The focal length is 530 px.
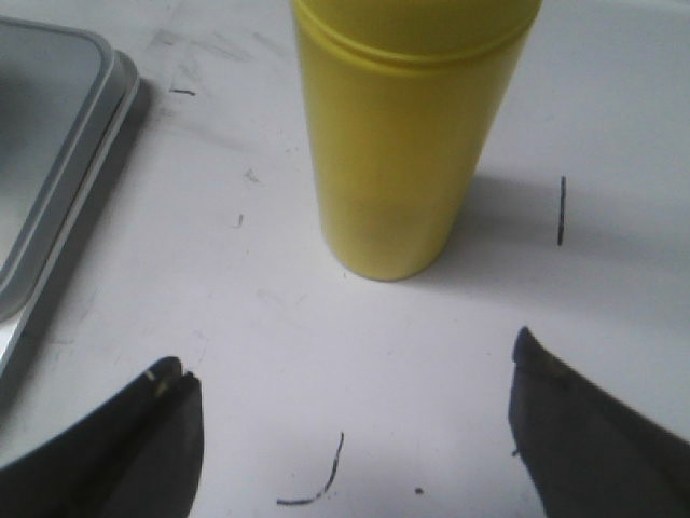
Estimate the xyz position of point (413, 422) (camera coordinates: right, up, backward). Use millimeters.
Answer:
(30, -74, -225)

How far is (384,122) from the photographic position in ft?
0.47

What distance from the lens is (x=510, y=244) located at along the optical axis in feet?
0.84

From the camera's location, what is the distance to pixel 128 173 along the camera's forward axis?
27.6 cm

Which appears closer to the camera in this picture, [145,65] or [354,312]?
[354,312]

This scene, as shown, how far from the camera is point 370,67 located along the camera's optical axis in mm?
127

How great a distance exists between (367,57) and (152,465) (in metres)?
0.10

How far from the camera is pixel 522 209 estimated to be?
265 mm

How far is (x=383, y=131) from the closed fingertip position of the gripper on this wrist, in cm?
7.1

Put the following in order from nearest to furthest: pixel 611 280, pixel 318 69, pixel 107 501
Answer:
pixel 107 501 → pixel 318 69 → pixel 611 280

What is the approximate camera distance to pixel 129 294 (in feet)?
0.82

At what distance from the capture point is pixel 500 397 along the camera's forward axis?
0.749 feet

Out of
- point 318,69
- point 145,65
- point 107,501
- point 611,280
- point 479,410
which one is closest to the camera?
point 107,501

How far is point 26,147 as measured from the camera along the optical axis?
23.9cm

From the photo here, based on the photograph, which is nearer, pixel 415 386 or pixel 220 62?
pixel 415 386

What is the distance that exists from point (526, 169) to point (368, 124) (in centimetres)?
15.6

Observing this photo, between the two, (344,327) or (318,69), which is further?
(344,327)

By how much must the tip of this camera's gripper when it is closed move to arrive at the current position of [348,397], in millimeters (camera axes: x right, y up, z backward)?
(0, -33, -113)

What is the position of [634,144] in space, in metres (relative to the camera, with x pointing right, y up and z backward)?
(0.153, 0.053, -0.280)

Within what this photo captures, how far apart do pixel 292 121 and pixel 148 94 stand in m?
0.08

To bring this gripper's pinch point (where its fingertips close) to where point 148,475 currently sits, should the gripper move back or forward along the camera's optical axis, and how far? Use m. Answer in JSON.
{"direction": "back", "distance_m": 0.026}

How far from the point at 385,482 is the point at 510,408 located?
4.61 inches

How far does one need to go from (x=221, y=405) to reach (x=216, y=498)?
0.117ft

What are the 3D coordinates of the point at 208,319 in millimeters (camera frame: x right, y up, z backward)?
(-61, -34, -244)

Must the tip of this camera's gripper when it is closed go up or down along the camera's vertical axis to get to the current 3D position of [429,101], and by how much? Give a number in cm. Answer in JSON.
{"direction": "up", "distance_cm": 6.9}

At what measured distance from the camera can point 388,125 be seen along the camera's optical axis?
0.14 metres

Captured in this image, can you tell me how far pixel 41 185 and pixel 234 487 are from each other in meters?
0.15
